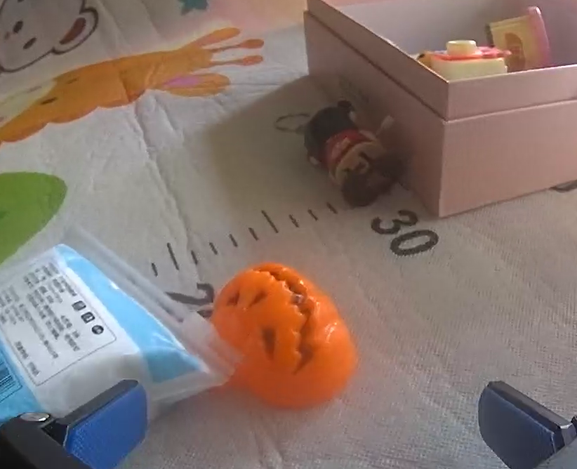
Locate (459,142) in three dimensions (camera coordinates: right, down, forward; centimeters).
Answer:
(7.4, -4.0, 21.7)

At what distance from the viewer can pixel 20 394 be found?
5.34 inches

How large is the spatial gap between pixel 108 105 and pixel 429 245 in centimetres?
27.8

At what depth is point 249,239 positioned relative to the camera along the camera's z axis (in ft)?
0.802

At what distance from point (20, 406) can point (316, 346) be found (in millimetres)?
95

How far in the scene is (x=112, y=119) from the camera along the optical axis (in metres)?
0.367

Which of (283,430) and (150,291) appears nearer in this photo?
(283,430)

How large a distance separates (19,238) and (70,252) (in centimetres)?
10.6

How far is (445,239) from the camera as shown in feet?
0.758

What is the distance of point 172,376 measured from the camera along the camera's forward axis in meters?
0.161

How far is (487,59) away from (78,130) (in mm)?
286

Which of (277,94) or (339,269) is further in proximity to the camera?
(277,94)

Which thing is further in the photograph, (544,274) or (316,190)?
(316,190)

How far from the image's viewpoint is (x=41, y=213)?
0.285 meters

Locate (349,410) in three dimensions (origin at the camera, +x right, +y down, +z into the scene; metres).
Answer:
(0.021, 0.059, 0.170)

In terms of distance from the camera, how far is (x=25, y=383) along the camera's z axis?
13.8cm

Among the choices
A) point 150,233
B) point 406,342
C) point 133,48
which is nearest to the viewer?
point 406,342

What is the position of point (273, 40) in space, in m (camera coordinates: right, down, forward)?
(-0.015, -0.183, 0.470)

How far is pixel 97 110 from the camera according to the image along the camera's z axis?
380 mm

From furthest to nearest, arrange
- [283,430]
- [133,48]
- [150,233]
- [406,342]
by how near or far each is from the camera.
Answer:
[133,48], [150,233], [406,342], [283,430]

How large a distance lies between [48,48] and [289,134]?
0.452m

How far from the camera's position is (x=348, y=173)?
0.247 meters

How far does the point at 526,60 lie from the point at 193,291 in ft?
0.922
